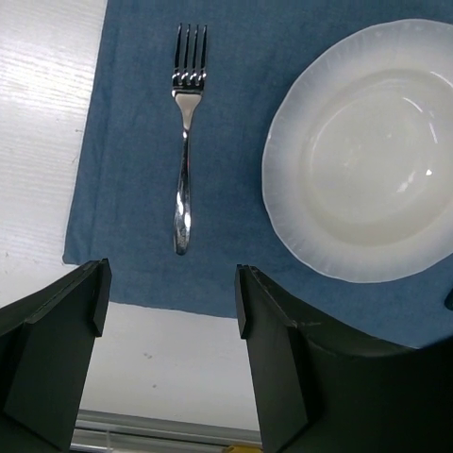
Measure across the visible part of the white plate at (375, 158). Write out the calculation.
Physical span ≈ 20.5 cm
Opposite edges: (374, 26), (374, 281)
Span in the image = 281 − 26 = 255 px
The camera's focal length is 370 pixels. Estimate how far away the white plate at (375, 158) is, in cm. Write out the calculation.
Depth = focal length × physical span / span in the image = 370 × 20.5 / 255 = 29.7 cm
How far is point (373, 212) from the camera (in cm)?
33.9
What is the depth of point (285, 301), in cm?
10.2
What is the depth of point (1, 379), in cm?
7.1
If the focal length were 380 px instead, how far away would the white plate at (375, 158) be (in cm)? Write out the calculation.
Depth = focal length × physical span / span in the image = 380 × 20.5 / 255 = 30.5 cm
